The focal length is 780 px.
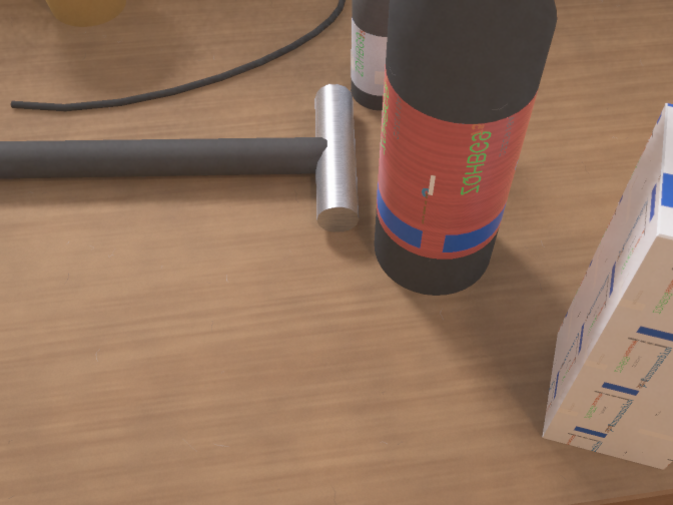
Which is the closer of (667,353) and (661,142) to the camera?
(661,142)

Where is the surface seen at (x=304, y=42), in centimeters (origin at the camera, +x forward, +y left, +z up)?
(61.0, 2.5, 16.4)

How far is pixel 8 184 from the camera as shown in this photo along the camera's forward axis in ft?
1.739

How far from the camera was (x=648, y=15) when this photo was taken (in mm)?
635

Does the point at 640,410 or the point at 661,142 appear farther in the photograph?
the point at 640,410

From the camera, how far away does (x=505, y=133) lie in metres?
0.368

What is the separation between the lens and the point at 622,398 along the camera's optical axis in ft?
1.199

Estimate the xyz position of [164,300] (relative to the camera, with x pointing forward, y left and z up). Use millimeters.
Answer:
(478, 104, -29)

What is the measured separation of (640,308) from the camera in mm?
305

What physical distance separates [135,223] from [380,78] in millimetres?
194

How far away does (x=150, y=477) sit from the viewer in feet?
1.362

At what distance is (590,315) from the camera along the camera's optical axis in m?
0.365

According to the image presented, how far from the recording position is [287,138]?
1.711 feet

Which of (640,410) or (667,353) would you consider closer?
(667,353)

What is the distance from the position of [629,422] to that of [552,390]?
54 mm

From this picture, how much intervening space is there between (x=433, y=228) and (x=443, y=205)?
0.84 inches

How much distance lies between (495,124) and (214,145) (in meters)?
0.221
